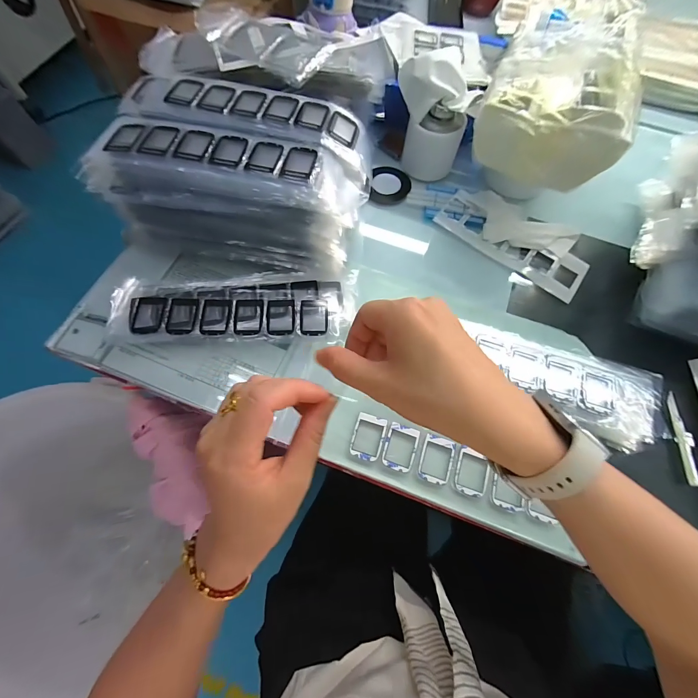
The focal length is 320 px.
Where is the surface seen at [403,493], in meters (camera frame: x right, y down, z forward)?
(0.061, 0.163, 0.361)

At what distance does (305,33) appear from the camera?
463 millimetres

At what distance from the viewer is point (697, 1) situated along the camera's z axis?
86.9cm

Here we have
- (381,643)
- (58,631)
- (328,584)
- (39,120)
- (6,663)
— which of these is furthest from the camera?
(39,120)

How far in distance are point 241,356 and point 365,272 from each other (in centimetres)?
20.8

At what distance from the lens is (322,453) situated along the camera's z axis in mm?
369

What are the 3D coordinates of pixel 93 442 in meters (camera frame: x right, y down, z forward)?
(-0.649, 0.239, 0.812)

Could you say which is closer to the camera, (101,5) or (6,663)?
(6,663)

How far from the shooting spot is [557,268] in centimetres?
47.9

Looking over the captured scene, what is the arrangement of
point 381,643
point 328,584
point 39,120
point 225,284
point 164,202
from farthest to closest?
point 39,120, point 328,584, point 225,284, point 164,202, point 381,643

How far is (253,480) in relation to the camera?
0.574 feet

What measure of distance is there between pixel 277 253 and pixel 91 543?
34.18 inches

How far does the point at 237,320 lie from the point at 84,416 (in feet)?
2.23

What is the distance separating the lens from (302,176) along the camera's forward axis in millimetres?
362

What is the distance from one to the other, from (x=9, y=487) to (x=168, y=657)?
69.5 centimetres

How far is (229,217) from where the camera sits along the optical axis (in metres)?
0.40

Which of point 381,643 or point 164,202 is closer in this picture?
point 381,643

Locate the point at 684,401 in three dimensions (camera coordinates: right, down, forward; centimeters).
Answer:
(42.2, 6.6, 40.2)

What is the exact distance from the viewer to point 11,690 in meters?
0.59

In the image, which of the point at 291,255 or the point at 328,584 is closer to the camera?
the point at 291,255

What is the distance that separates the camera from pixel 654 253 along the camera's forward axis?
0.44 metres

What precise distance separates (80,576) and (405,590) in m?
0.80

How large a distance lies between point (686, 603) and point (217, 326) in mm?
453
